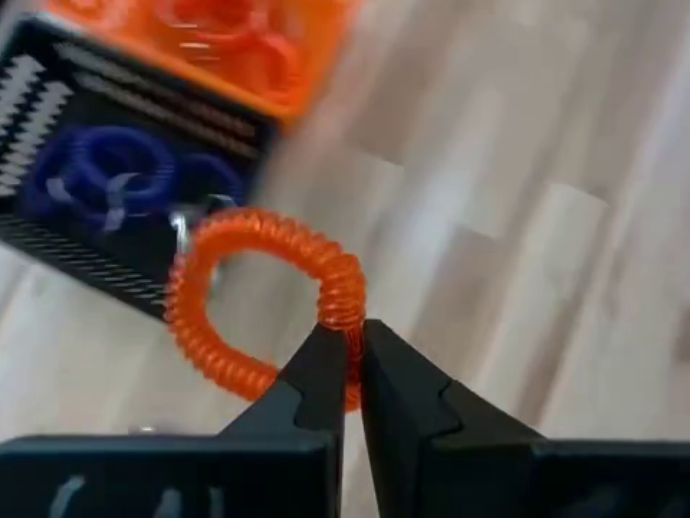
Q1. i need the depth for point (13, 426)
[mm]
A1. approx. 254 mm

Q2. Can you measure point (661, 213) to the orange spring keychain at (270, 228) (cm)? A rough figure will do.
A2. approx. 28 cm

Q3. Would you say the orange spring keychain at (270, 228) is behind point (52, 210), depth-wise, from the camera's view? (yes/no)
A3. no

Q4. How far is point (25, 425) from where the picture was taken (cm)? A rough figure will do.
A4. approx. 25 cm

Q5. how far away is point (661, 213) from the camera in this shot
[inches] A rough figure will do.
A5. approx. 11 in

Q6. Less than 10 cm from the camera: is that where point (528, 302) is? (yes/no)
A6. no

